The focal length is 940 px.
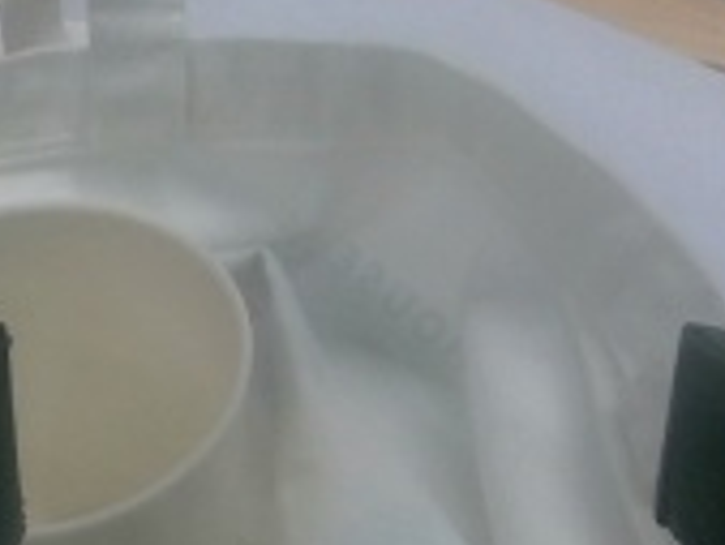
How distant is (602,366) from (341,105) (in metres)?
0.09

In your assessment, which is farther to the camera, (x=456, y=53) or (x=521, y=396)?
(x=456, y=53)

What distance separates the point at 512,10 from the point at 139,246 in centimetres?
31.2

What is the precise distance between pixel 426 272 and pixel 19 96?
11.3 cm

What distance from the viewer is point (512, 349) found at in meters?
0.22

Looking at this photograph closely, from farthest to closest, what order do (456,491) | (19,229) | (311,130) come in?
(311,130), (456,491), (19,229)

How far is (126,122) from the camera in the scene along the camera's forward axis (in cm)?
23.4

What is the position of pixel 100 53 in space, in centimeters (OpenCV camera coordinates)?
(-6.4, -5.3, 22.5)

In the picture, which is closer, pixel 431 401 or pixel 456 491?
pixel 456 491

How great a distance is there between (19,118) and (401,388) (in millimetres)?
125

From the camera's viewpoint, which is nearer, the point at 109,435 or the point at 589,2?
the point at 109,435

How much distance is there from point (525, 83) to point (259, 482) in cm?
23.5

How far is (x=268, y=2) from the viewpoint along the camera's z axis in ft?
1.41

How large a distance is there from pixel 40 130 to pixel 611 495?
0.16m

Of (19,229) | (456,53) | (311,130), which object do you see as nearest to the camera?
(19,229)

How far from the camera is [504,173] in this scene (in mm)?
218

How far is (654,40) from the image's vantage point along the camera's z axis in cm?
46.8

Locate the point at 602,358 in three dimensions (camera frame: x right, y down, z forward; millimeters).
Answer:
(49, 18, 198)

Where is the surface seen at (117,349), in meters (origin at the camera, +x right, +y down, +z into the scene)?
(-0.049, 0.015, 0.182)

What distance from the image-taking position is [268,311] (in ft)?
0.73

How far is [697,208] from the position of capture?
35.5cm

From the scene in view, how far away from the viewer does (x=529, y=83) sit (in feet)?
1.32

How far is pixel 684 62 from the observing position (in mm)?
421
